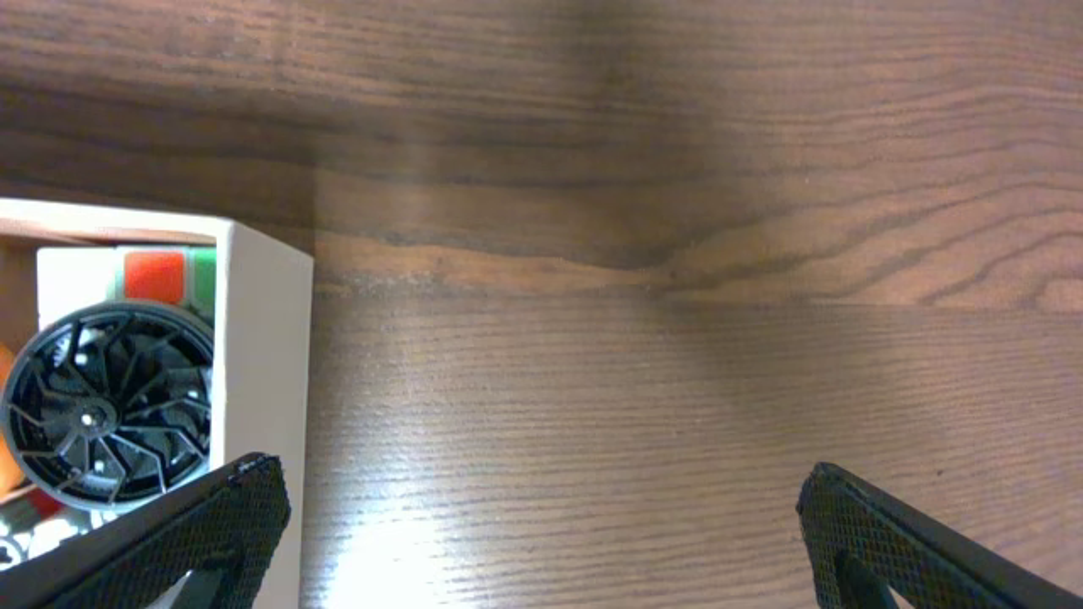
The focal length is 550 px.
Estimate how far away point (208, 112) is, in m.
0.211
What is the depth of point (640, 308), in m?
0.249
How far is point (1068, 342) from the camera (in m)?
0.303
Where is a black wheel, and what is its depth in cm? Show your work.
Position in the image: (107, 391)
Edges: (102, 508), (109, 303)
Span in the image = √((109 - 102)² + (508 - 303)²) = 205 px
Physical span ≈ 4.9 cm
Distance from the camera = focal length · physical span / span in the image = 550 · 4.9 / 205 = 13.1 cm
